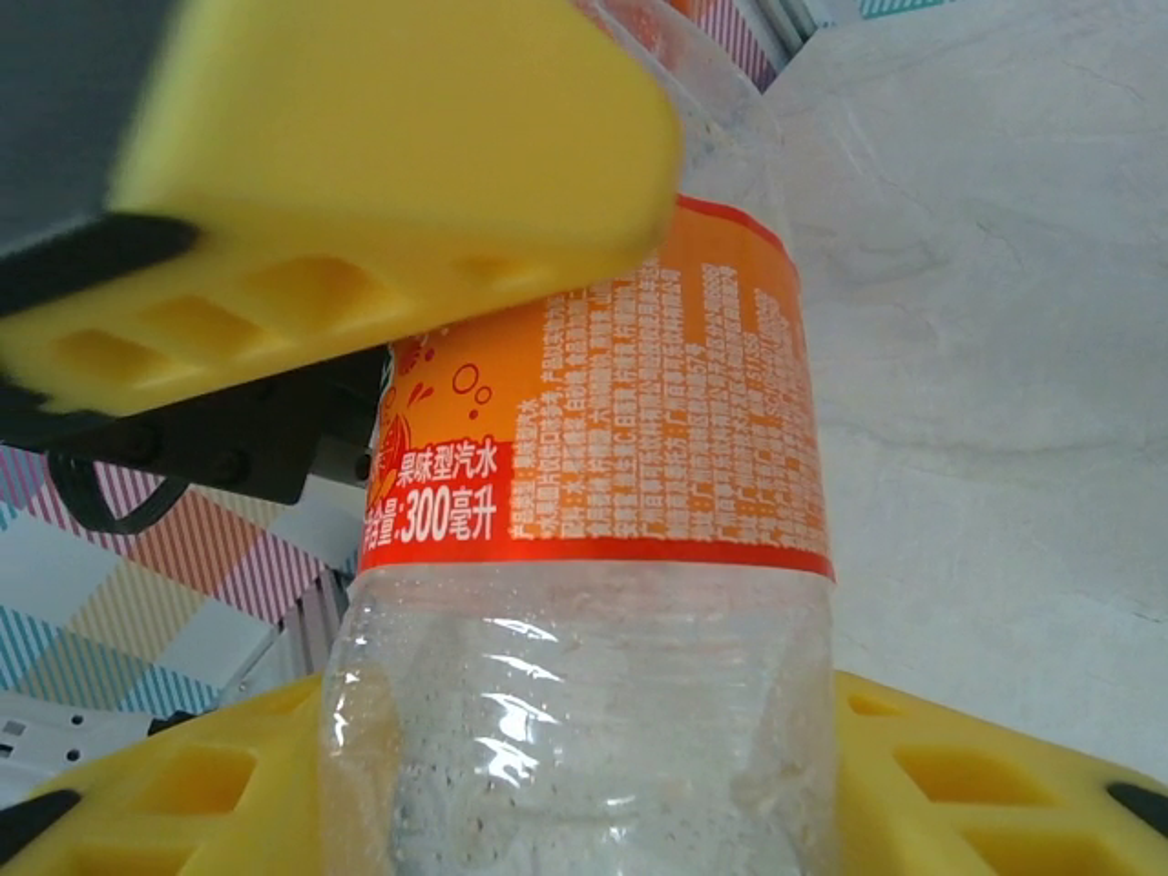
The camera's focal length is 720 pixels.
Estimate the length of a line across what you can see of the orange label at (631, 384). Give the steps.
Real span ≈ 4.7 cm
Edges: (391, 382), (809, 387)
Span in pixels = √((809 - 391)² + (387 - 382)²) = 418 px
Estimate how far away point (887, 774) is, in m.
0.064
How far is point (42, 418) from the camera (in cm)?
7.4
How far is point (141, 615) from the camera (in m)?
0.673
